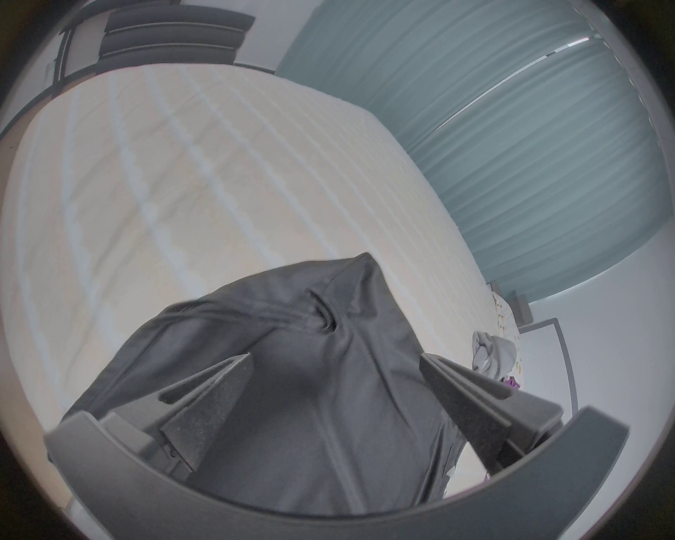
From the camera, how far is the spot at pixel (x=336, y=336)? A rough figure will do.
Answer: around 0.19 m
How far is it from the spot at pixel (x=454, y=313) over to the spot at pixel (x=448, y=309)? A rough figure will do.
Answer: around 0.04 m
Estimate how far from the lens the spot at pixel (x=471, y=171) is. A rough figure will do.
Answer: around 1.02 m
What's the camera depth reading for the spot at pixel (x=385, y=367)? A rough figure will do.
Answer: around 0.21 m
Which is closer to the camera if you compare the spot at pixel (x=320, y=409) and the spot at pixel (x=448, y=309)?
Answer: the spot at pixel (x=320, y=409)
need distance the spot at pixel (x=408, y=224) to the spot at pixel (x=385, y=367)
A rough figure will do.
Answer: around 0.35 m
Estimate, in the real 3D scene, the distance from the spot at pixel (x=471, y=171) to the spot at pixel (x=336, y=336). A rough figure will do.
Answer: around 1.50 m
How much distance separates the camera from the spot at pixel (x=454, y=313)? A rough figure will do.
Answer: around 0.43 m
